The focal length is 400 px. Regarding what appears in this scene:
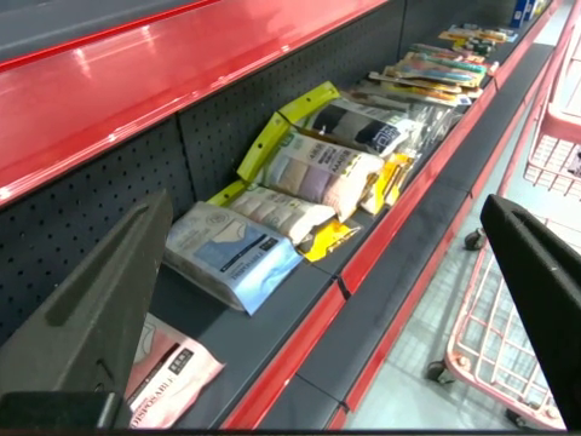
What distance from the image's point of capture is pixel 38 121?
0.451ft

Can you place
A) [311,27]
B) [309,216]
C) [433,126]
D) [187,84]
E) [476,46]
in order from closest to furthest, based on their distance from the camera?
[187,84] → [311,27] → [309,216] → [433,126] → [476,46]

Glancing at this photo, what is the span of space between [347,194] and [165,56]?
47.1 centimetres

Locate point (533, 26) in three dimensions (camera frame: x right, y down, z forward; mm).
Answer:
(786, -621, 1256)

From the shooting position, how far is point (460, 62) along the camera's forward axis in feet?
3.398

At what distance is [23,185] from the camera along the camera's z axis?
0.138 m

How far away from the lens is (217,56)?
188 mm

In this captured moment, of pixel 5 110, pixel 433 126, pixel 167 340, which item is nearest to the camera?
pixel 5 110

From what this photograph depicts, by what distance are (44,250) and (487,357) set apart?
961mm

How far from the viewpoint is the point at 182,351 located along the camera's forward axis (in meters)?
0.431

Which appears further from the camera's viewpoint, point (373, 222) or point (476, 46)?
point (476, 46)

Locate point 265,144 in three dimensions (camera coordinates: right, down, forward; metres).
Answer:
(-0.045, -0.132, 0.725)

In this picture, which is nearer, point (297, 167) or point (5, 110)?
point (5, 110)

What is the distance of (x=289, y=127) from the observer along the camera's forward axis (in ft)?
2.373

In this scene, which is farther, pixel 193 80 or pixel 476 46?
pixel 476 46

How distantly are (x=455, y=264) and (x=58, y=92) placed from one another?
1.212 metres

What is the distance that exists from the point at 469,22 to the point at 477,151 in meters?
0.434

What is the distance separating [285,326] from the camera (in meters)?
0.500

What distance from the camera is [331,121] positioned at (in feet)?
2.307

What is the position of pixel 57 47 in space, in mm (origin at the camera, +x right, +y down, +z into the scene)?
(-81, -59, 138)

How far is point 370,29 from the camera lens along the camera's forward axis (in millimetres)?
962

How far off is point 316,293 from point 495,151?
1.124 metres

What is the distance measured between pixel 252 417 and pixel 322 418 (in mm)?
435
